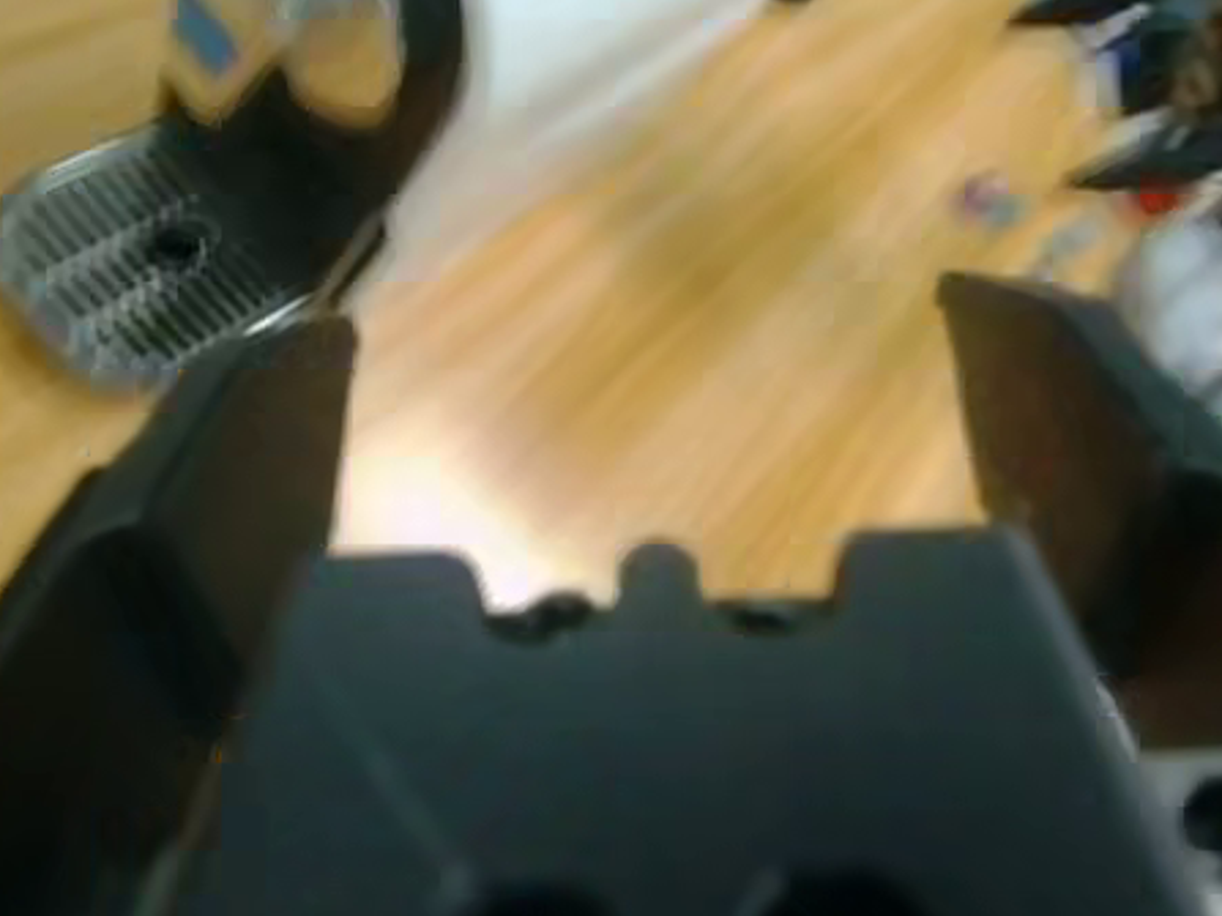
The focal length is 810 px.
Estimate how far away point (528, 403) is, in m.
0.391
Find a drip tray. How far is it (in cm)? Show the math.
Pixel: (118, 255)
Endpoints: (53, 347), (216, 194)
Span in the image = √((216 - 53)² + (347 - 194)²) = 224 px
Physical span ≈ 7.8 cm
Depth = focal length · physical span / span in the image = 810 · 7.8 / 224 = 28.2 cm
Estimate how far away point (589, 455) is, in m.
0.404
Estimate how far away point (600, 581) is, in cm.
39.0
